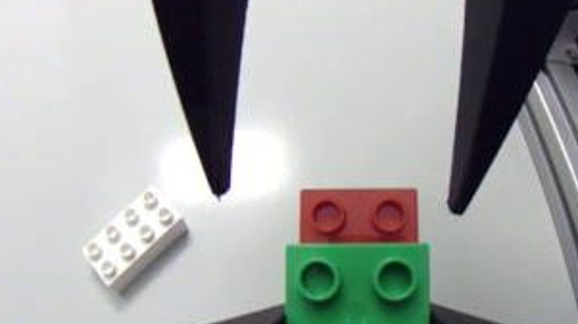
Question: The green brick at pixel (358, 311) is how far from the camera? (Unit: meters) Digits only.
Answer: 0.092

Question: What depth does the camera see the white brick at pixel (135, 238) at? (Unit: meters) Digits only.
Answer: 0.252

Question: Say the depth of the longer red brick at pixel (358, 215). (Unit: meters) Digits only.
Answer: 0.118

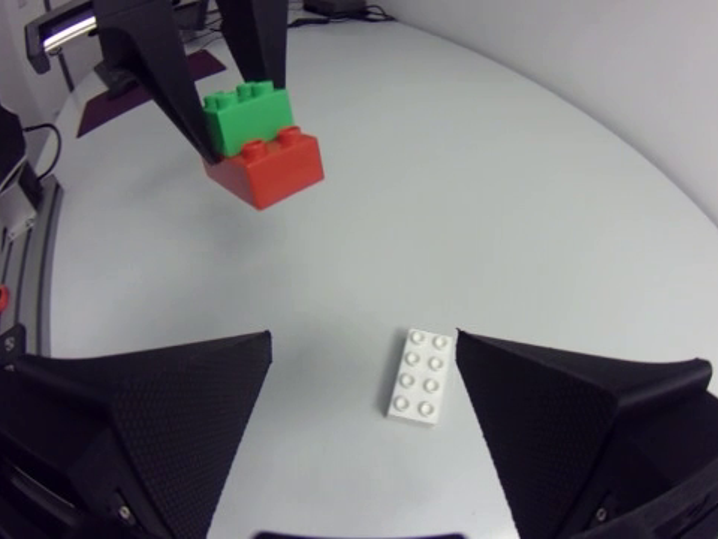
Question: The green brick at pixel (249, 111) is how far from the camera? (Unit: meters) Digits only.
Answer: 0.116

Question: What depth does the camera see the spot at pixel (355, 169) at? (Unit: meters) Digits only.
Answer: 0.366

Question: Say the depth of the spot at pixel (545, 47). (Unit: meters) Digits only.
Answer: 0.501

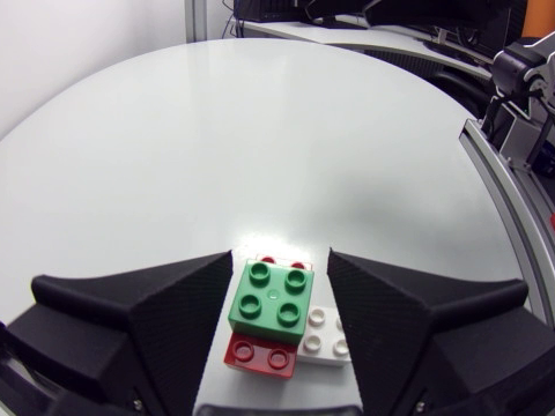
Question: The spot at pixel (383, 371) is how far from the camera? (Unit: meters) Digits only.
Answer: 0.067

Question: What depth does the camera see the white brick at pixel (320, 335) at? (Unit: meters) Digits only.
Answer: 0.133

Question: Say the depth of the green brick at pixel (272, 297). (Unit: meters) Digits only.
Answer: 0.121

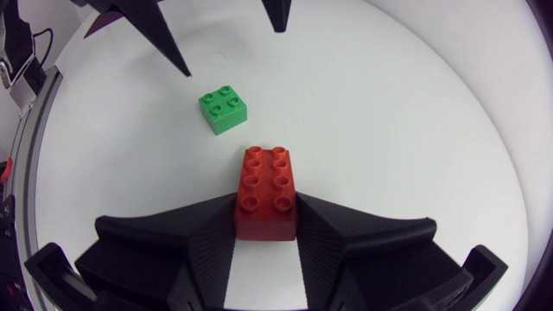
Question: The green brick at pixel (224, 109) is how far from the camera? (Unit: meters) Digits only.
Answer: 0.155

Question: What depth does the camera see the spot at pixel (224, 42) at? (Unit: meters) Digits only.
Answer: 0.241

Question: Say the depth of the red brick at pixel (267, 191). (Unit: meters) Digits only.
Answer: 0.110

